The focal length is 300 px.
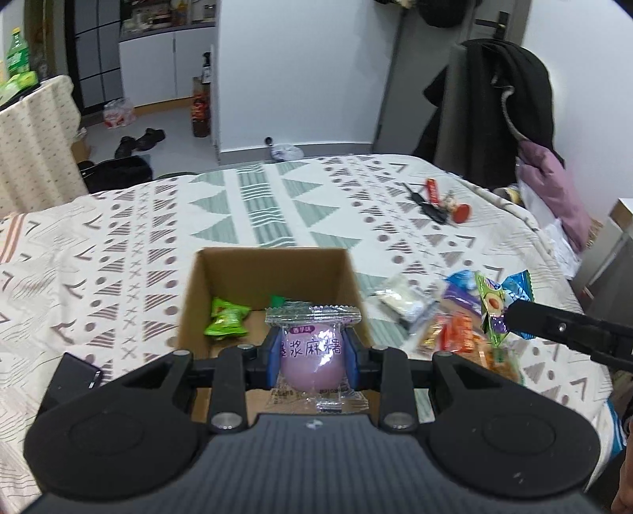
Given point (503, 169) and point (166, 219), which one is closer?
point (166, 219)

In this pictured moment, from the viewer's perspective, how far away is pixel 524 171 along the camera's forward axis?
60.6 cm

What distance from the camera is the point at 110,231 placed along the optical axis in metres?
0.441

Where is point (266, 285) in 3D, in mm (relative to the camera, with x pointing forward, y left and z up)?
(324, 51, -24)

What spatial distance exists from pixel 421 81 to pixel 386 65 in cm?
28.9

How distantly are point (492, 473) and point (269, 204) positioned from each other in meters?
0.514

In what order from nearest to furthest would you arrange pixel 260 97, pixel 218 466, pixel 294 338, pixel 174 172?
1. pixel 218 466
2. pixel 294 338
3. pixel 260 97
4. pixel 174 172

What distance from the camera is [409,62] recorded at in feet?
4.015

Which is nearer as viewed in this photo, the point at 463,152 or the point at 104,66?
the point at 463,152

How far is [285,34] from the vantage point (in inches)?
43.00

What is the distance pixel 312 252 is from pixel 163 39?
2.578m

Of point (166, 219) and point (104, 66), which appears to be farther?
point (104, 66)

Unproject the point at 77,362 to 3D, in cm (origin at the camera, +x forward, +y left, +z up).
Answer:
(26.0, 28.8, -12.1)

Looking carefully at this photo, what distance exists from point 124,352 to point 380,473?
0.348m

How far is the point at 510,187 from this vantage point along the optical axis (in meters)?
0.646

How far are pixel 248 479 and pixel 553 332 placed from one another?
151 millimetres

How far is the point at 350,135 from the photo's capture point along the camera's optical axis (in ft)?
5.390

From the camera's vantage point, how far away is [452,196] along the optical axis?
0.541 m

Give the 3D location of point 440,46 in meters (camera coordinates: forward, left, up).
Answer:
(0.989, -0.592, 1.010)

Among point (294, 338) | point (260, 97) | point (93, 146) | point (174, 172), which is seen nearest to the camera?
point (294, 338)

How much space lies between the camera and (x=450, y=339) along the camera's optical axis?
318 millimetres

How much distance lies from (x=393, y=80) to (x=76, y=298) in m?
1.720

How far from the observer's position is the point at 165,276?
379 mm
